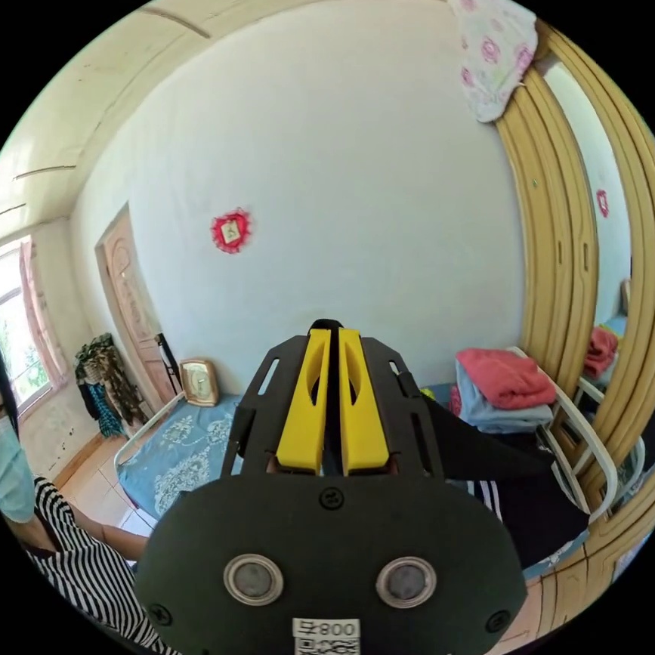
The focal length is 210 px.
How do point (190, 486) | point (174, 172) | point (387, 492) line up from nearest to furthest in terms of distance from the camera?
point (387, 492), point (190, 486), point (174, 172)

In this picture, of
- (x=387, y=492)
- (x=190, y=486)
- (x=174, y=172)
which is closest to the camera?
(x=387, y=492)

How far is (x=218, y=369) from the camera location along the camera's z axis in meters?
1.383

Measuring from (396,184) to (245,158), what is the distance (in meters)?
0.781

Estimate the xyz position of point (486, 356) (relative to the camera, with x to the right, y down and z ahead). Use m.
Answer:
(0.669, 0.118, 0.738)

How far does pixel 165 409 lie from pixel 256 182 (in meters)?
1.604

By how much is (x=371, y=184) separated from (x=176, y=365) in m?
1.879

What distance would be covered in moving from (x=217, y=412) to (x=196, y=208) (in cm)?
130.7

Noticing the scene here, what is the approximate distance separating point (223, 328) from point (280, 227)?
0.705 m

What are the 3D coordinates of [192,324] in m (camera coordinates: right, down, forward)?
(-0.941, -0.028, 1.308)

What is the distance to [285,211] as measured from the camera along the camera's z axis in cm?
94.8

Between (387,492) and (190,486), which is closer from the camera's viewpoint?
(387,492)

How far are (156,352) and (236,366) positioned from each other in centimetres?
110.4

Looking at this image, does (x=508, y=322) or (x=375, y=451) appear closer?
(x=375, y=451)

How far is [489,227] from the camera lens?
2.511 ft

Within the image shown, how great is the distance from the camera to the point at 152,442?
1.001 meters

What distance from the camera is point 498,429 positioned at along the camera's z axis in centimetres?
58.7

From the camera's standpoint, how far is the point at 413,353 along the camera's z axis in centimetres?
106.0

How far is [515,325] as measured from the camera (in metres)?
0.872

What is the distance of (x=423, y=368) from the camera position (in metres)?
1.074

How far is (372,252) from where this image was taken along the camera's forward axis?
939mm

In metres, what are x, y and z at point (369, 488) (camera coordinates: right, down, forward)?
(0.011, 0.042, 0.046)
